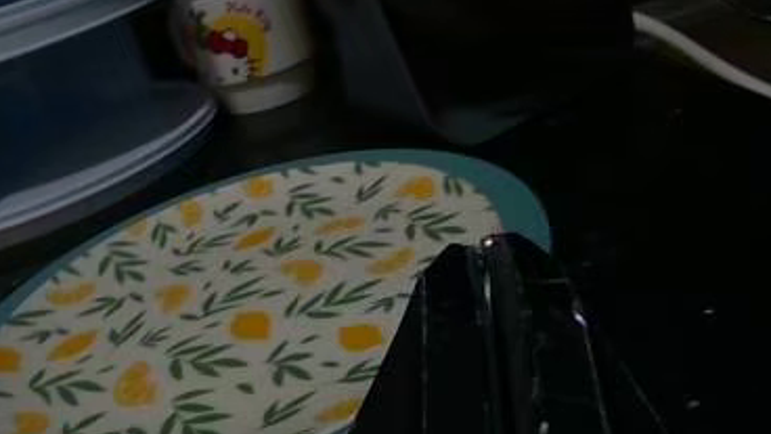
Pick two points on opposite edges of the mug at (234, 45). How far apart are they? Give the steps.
Real span ≈ 8.6 cm
Edge pixels: (182, 59), (306, 28)
Apparent span = √((306 − 182)² + (59 − 28)²) = 128 px
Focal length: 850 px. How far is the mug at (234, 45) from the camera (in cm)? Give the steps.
Distance from the camera = focal length × real span / apparent span = 850 × 8.6 / 128 = 57.1 cm
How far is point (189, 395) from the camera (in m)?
0.265
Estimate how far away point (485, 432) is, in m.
0.072
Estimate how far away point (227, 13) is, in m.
0.529
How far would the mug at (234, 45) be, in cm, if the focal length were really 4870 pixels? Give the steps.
Distance from the camera = focal length × real span / apparent span = 4870 × 8.6 / 128 = 327.2 cm
